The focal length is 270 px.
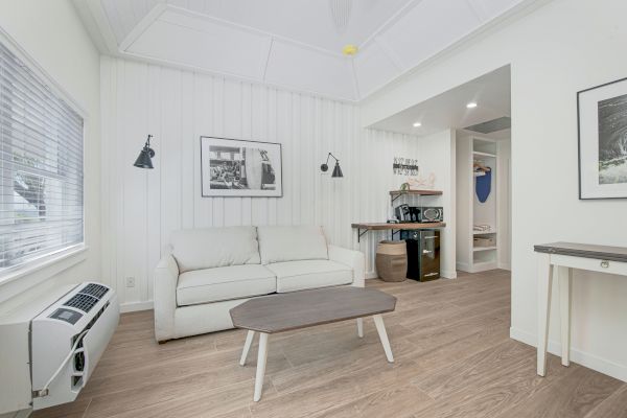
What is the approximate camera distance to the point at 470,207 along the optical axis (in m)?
4.46

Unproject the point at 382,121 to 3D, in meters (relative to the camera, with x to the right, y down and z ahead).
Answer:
(0.98, -1.23, 3.83)

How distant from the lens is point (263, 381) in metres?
1.69

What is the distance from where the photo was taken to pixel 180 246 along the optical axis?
8.99 ft

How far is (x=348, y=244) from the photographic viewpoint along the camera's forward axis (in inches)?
158

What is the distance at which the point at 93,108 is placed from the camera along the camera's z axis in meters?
2.56

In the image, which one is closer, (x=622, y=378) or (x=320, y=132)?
(x=622, y=378)

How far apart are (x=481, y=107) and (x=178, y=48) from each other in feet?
11.2

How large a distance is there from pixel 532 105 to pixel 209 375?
9.93 feet

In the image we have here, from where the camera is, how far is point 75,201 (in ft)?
7.35

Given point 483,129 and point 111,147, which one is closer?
point 111,147

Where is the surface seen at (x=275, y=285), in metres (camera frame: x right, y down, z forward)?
(-0.36, 0.72, 2.54)

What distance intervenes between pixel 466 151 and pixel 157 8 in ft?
15.1

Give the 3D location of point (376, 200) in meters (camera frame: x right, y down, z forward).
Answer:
(0.98, -0.14, 4.23)

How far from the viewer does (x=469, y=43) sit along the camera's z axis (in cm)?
250

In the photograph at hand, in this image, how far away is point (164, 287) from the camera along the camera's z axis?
85.0 inches

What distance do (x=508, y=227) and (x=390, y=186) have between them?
2.44m

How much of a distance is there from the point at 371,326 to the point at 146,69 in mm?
3457

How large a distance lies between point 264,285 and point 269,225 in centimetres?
107

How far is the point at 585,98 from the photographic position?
181 centimetres

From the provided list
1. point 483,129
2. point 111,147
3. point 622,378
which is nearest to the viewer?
point 622,378

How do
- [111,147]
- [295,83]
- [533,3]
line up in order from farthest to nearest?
[295,83], [111,147], [533,3]

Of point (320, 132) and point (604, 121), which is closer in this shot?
point (604, 121)
